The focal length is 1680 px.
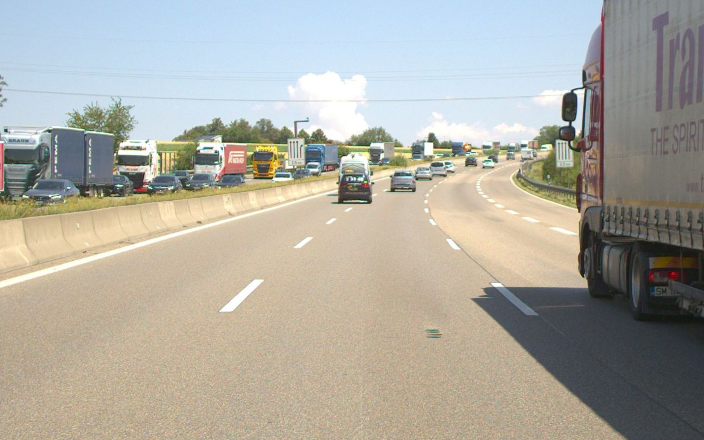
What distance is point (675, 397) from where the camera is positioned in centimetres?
1221

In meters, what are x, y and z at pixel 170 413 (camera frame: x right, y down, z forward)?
(-1.19, 1.26, 11.08)

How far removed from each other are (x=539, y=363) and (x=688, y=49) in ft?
13.8

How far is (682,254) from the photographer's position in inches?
696

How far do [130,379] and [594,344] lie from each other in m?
5.17

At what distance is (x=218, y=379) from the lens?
509 inches

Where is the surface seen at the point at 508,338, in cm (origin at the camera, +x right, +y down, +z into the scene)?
(155, 116, 1662)

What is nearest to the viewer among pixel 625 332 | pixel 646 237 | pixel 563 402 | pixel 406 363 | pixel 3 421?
pixel 3 421

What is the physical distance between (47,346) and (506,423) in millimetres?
5971

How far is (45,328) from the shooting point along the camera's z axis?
17224 millimetres

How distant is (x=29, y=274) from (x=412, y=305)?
777cm

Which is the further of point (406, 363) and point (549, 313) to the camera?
point (549, 313)

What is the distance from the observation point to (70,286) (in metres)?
23.5

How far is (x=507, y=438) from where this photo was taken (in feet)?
33.2

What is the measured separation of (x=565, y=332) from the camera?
683 inches

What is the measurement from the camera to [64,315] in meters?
18.8

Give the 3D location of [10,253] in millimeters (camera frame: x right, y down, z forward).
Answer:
(-5444, 532, 26877)

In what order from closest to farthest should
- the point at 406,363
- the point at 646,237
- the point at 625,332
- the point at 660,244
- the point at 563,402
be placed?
the point at 563,402
the point at 406,363
the point at 625,332
the point at 646,237
the point at 660,244

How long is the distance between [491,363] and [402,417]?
3454 mm

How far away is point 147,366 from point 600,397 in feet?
12.7

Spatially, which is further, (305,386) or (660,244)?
(660,244)

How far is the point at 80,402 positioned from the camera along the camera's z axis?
11627mm

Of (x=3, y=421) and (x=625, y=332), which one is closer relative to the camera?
(x=3, y=421)
